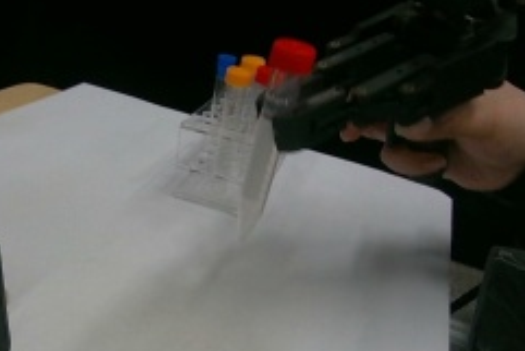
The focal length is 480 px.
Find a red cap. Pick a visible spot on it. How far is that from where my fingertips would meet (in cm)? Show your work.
Where the fingertips would meet: at (234, 276), depth ≈ 11.4 cm
Red cap: at (290, 59), depth ≈ 24.6 cm
Ahead = object depth − fingertip depth = 24.6 − 11.4 = 13.2 cm
Right of the fingertips ≈ 4.1 cm
Down from the fingertips ≈ -10.4 cm
Total distance = √(ahead² + right² + down²) = √(13.2² + 4.1² + (-10.4)²) = 17.3 cm
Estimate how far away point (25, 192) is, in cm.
41.6
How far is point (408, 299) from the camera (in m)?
0.363
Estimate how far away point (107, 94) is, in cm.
64.6
